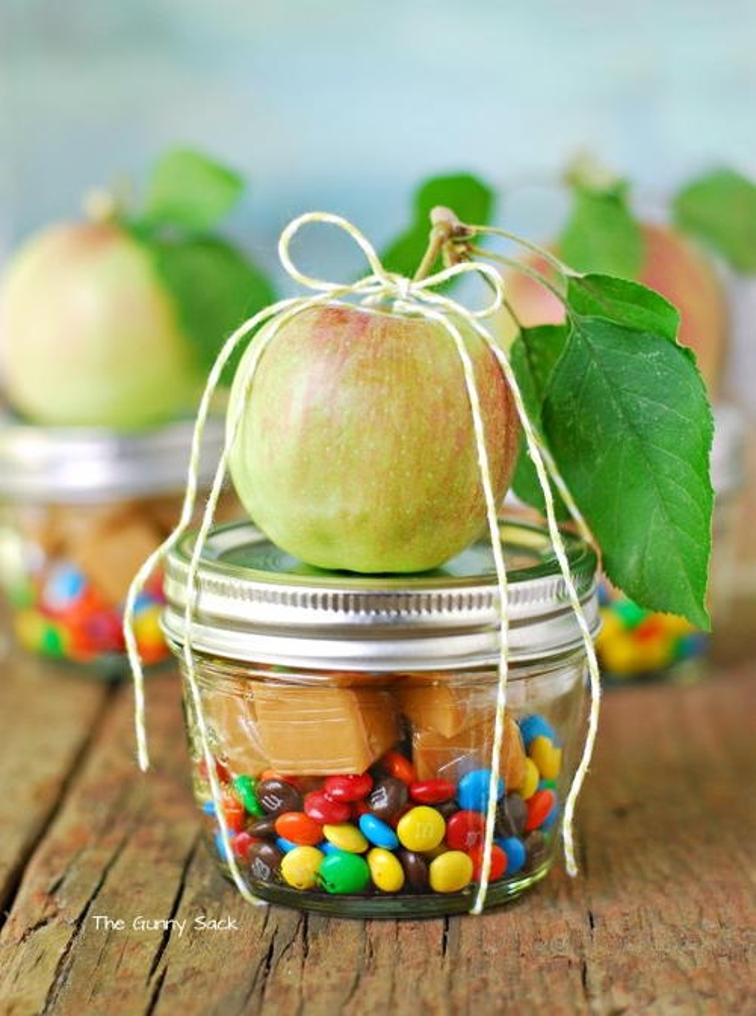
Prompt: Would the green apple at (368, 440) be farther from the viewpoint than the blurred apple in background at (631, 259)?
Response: No

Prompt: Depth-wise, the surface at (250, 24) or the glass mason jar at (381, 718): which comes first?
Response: I'd say the glass mason jar at (381, 718).

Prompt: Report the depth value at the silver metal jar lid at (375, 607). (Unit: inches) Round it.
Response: The depth is 16 in.

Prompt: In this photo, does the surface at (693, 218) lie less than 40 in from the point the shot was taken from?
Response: Yes

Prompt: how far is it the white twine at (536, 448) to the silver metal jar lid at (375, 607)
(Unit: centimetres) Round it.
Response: The distance is about 4 cm.

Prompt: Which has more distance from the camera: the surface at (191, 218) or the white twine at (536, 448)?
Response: The surface at (191, 218) is farther.

